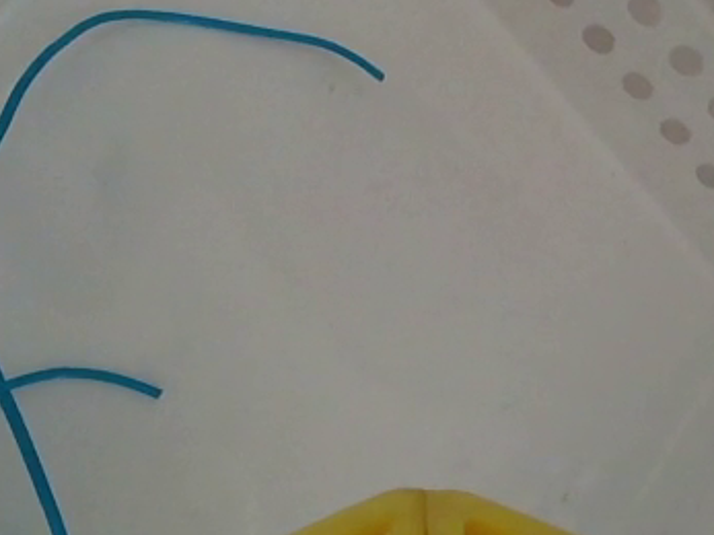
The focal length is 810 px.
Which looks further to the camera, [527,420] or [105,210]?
[527,420]

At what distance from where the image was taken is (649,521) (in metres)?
0.195

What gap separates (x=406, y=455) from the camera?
0.176 meters

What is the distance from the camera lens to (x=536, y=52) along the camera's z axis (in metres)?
0.195

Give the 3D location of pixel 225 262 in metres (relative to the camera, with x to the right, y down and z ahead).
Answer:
(-0.026, -0.001, 0.167)

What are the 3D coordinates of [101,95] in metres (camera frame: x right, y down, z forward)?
(-0.050, -0.034, 0.161)

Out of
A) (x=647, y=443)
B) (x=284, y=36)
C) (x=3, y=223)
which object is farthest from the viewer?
(x=647, y=443)

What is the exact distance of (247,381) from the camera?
166mm

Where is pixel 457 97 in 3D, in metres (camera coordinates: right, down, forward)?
(0.024, -0.040, 0.189)

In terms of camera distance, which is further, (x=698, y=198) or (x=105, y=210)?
(x=698, y=198)

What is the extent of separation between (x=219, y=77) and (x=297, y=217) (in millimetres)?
33

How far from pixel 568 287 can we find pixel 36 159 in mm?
121

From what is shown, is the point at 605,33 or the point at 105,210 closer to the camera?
the point at 105,210

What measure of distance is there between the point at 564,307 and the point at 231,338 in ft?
0.264

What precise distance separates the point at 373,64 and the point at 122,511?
0.106 m

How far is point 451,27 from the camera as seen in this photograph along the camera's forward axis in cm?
18.9

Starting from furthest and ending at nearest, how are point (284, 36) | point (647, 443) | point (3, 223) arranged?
point (647, 443) → point (284, 36) → point (3, 223)

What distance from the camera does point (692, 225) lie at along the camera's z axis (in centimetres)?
20.5

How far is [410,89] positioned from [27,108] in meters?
0.080

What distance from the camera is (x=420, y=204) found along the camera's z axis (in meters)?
0.183

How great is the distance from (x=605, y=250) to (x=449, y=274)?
1.76 inches

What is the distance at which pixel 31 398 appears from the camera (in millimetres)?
152

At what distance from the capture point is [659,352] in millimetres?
202
